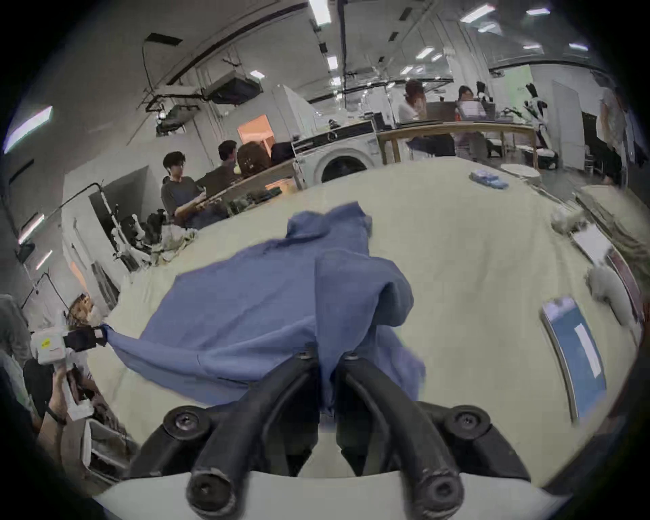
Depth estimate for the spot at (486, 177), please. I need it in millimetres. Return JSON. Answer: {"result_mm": 435}
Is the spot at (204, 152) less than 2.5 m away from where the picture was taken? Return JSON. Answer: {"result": false}
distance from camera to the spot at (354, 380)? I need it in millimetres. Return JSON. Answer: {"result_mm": 69}
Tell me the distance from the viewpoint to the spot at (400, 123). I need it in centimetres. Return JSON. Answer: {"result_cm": 107.6}
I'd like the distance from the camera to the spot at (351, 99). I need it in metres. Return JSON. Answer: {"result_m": 5.604}
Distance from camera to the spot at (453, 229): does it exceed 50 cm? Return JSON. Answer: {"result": false}
